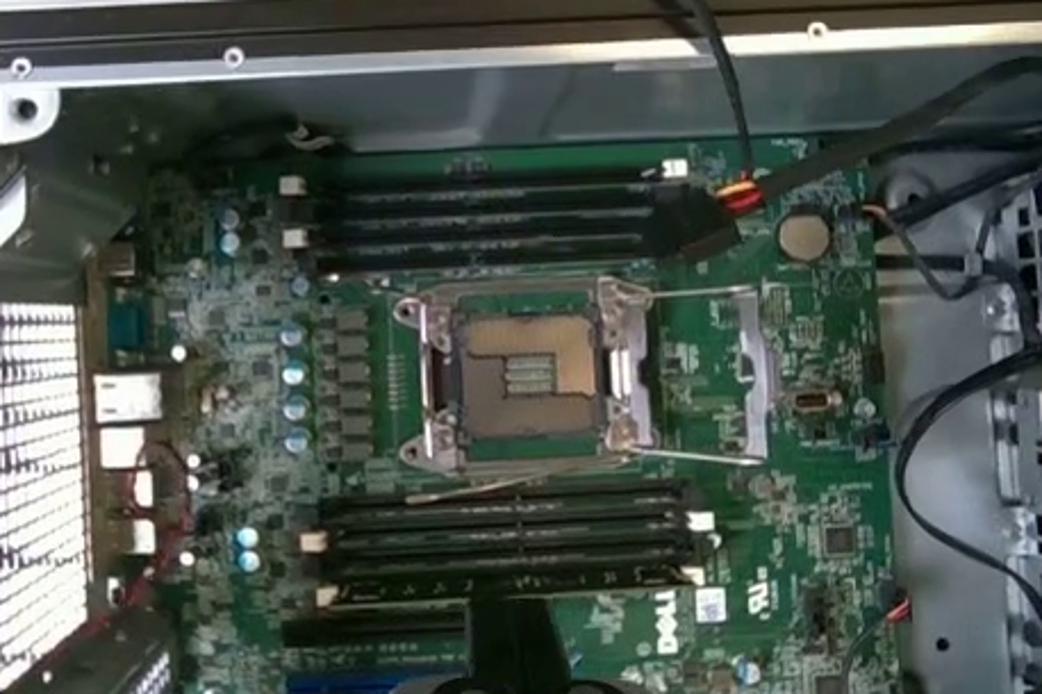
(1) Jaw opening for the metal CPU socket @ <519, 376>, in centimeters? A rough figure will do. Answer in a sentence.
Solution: For the metal CPU socket @ <519, 376>, the width is 8 cm.
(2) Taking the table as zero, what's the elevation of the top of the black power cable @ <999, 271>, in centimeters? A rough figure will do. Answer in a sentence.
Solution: The top of the black power cable @ <999, 271> is 4 cm above the table.
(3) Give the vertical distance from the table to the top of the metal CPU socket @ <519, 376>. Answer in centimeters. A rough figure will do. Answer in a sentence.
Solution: The top of the metal CPU socket @ <519, 376> is 2 cm above the table.
